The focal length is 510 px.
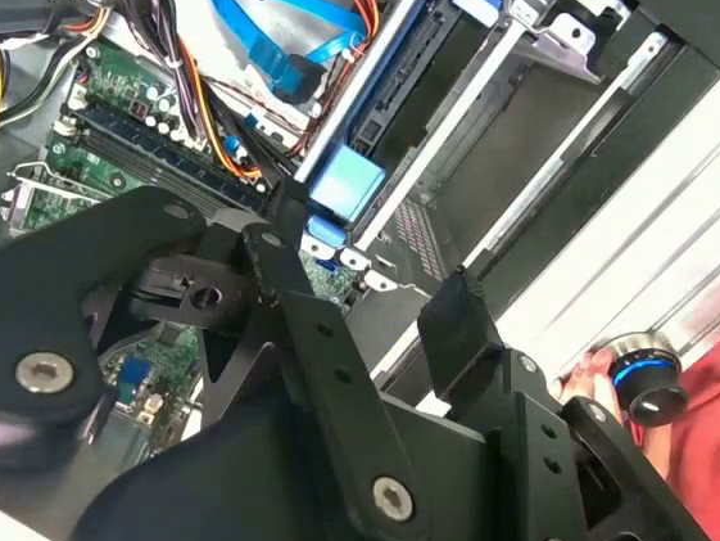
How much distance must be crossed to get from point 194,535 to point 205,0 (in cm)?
34.1

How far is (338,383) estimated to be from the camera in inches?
2.99

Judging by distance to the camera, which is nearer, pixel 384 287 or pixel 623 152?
pixel 623 152

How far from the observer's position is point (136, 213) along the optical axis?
3.73 inches

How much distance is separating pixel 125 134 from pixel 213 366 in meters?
0.275

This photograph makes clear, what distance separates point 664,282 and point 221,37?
0.385 m

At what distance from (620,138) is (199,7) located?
266 millimetres

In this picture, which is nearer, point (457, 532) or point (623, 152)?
point (457, 532)

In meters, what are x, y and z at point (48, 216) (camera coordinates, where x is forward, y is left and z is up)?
(0.367, 0.231, 0.040)

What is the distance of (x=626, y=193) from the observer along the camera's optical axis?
0.384 meters

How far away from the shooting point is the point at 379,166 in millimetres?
210

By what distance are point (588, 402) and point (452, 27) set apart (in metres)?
0.142

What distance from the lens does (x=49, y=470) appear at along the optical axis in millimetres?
58

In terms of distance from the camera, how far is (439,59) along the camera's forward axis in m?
0.195

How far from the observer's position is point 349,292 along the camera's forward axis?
39.3 cm

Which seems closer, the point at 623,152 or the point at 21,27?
the point at 623,152

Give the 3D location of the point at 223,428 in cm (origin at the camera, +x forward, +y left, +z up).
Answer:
(6.9, 1.9, -2.2)

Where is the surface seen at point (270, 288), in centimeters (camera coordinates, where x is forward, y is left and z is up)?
(9.6, 1.7, -0.3)

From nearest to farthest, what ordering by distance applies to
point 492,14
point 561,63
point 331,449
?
point 331,449
point 492,14
point 561,63

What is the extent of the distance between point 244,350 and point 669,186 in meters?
0.388

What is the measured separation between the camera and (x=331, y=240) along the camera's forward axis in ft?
0.718

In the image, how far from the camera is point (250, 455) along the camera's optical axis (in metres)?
0.066

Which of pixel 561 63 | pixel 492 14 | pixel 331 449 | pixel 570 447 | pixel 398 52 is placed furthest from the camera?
pixel 561 63
